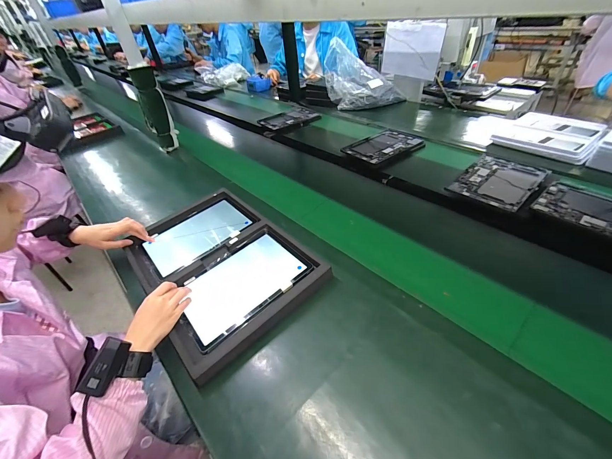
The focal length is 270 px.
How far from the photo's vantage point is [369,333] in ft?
1.548

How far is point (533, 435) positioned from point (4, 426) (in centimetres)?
62.4

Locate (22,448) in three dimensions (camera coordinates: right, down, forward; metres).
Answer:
(-0.315, 0.243, 0.303)

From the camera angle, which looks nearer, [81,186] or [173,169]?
[81,186]

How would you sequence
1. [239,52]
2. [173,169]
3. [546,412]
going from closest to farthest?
1. [546,412]
2. [173,169]
3. [239,52]

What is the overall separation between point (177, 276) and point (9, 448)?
0.303 meters

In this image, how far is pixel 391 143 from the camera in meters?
0.981

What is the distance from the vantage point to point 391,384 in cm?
41.1

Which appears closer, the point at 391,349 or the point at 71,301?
the point at 391,349

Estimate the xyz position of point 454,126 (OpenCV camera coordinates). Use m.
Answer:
(0.736, -0.508, 1.354)

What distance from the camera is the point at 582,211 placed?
620mm

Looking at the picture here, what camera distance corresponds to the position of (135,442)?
52.4 centimetres

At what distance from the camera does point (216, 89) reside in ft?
5.776

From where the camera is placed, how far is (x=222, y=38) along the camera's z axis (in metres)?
2.292

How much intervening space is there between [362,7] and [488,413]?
537 mm

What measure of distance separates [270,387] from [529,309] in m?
0.445

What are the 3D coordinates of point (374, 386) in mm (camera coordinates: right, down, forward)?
(104, 237, 414)

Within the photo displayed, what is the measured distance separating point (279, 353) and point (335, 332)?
103 millimetres

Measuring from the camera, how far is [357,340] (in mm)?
469

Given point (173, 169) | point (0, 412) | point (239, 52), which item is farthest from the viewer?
point (239, 52)

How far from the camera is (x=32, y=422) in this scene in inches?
12.64

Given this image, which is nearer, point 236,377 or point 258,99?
point 236,377

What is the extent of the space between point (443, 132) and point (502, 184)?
78.8cm
